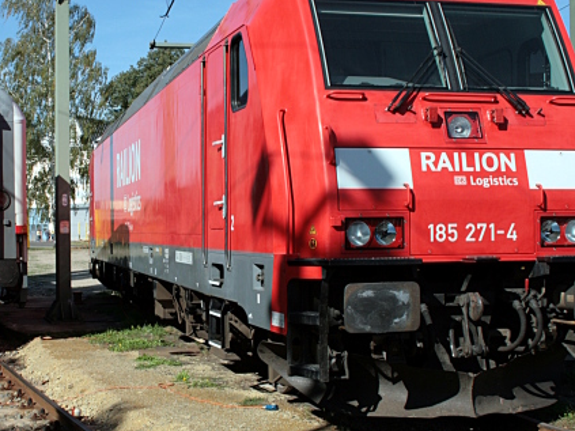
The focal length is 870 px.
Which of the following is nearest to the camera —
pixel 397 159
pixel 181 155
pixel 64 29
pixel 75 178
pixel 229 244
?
pixel 397 159

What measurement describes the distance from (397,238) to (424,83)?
133 cm

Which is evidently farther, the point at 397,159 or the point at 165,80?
the point at 165,80

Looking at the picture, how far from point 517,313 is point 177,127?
4.87 m

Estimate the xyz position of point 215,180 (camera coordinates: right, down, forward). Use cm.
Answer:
(-71, -35, 849)

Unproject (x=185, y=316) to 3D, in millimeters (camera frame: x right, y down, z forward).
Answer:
(-1259, 1244, 10658)

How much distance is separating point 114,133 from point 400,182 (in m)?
10.6

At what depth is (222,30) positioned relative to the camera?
27.5ft

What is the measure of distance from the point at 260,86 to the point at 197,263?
2664 millimetres

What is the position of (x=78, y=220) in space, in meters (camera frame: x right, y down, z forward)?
(-15.17, 0.38, 61.88)

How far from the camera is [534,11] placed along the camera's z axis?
7.70 meters

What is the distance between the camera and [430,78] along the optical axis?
7.02 meters

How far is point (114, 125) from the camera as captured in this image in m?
16.6

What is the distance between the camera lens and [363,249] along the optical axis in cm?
636

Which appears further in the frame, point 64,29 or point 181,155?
point 64,29

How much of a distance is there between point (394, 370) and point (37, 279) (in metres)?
21.4

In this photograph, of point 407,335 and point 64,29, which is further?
point 64,29

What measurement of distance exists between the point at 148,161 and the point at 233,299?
485cm

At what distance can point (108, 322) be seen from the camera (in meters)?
15.1

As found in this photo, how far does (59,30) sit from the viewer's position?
583 inches

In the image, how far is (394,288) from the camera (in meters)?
6.12

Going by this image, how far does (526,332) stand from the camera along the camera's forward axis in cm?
687

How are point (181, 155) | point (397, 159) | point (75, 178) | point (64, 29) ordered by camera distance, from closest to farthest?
1. point (397, 159)
2. point (181, 155)
3. point (64, 29)
4. point (75, 178)
